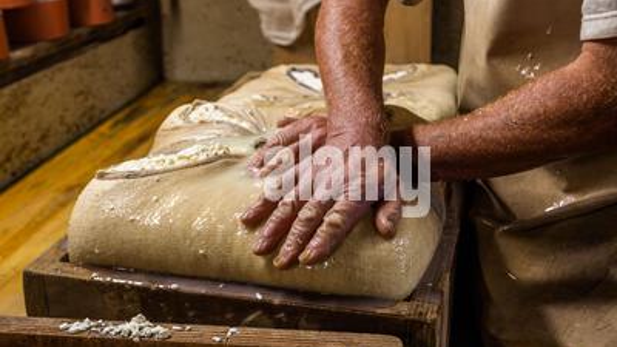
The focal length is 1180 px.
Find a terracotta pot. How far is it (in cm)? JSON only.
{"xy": [39, 19], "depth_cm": 202.6}
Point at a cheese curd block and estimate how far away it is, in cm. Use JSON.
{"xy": [219, 188], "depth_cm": 120.4}
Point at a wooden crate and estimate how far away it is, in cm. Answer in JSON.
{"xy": [261, 306], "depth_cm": 113.6}
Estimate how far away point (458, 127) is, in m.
1.182
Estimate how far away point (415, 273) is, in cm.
113.9
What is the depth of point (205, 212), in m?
1.175
